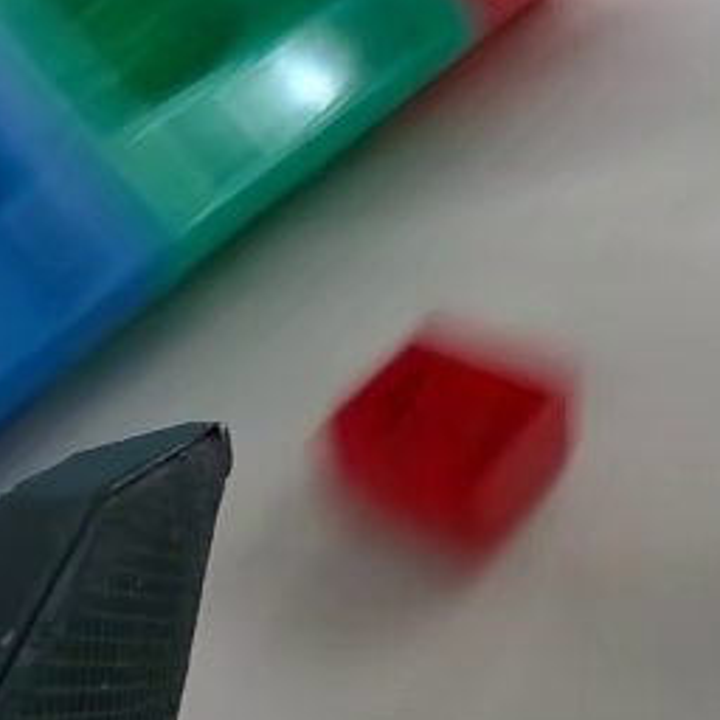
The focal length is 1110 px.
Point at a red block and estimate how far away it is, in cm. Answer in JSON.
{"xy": [448, 440], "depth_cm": 17.7}
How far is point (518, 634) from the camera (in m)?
0.170
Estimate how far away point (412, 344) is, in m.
0.189
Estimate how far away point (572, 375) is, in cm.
21.4
